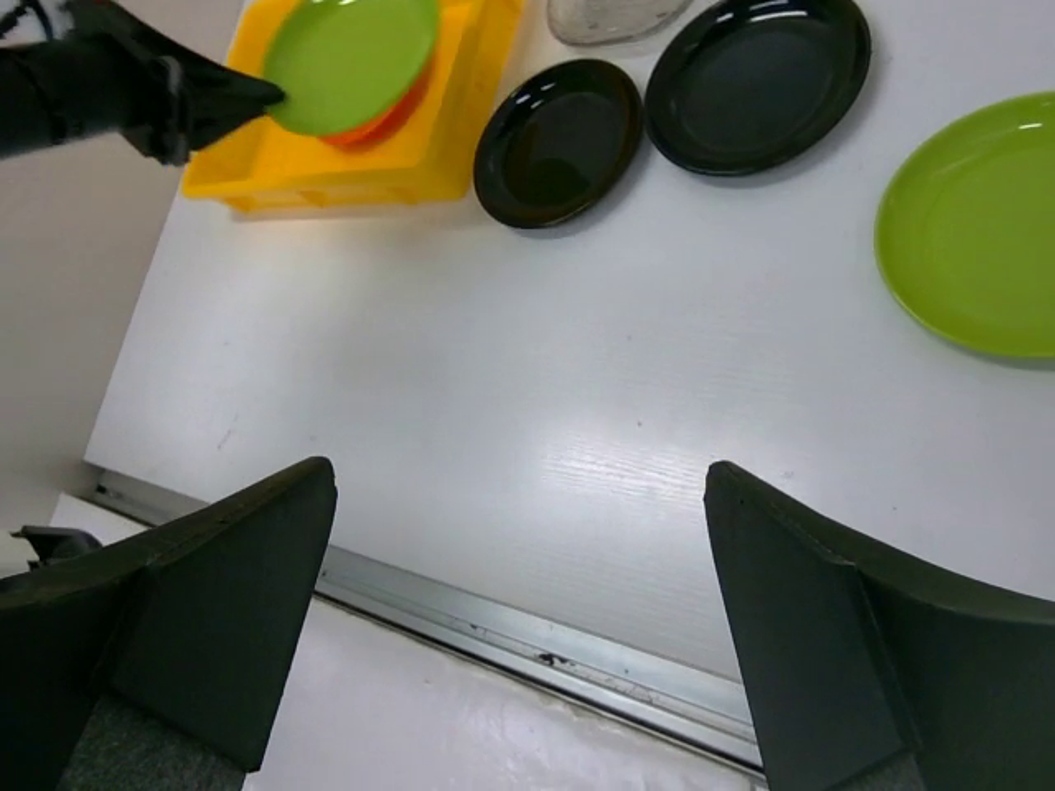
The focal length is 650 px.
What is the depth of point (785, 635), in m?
0.10
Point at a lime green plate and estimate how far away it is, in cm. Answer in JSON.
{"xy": [965, 226], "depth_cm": 36.0}
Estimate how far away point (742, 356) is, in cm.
40.5
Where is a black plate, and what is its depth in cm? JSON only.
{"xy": [755, 81], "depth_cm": 44.8}
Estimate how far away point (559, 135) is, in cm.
52.3
